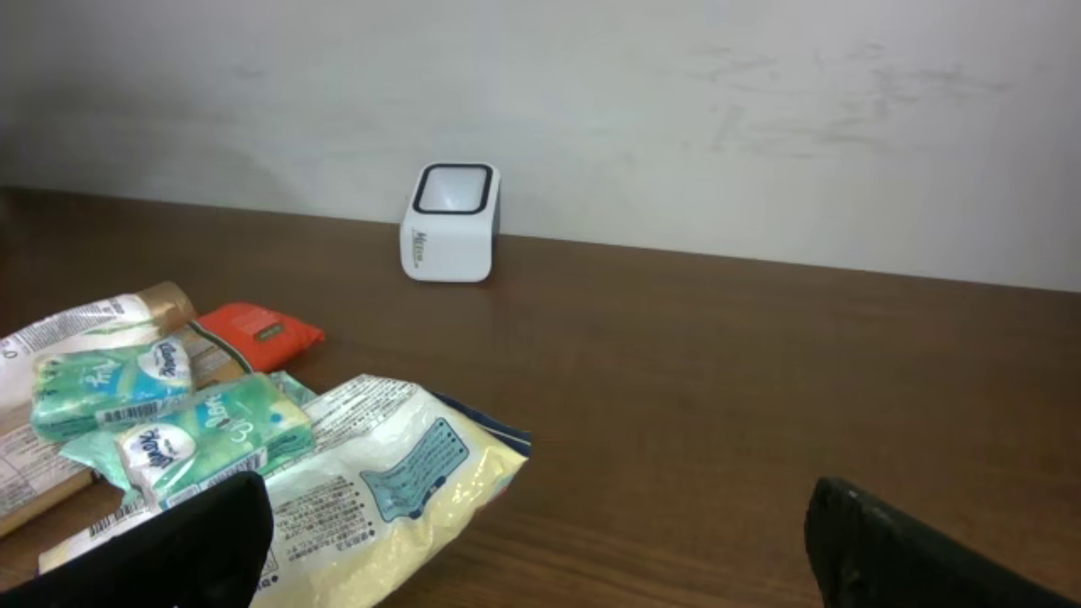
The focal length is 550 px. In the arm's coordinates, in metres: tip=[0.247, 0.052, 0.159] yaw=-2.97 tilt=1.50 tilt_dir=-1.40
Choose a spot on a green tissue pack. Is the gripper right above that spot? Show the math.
Green tissue pack: pixel (242, 431)
Going straight down, the gripper lands: below the picture
Gap right in the picture ~ -0.145 m
Gap up in the picture ~ 0.137 m
Picture right, in the arm's axes = (cos(yaw), sin(yaw)) = (cos(-2.97), sin(-2.97)) = (-0.985, -0.171)
Picture up, in the arm's axes = (-sin(yaw), cos(yaw)) = (0.171, -0.985)
Move = gap right * picture right + gap up * picture up = -0.145 * (-0.985, -0.171) + 0.137 * (0.171, -0.985) = (0.166, -0.110) m
Target = tip + move = (0.247, 0.052) + (0.166, -0.110) = (0.413, -0.058) m
Length of the move = sqrt(0.166**2 + (-0.110)**2) = 0.199 m
Lined up (within 0.02 m)? 0.199 >= 0.02, so no
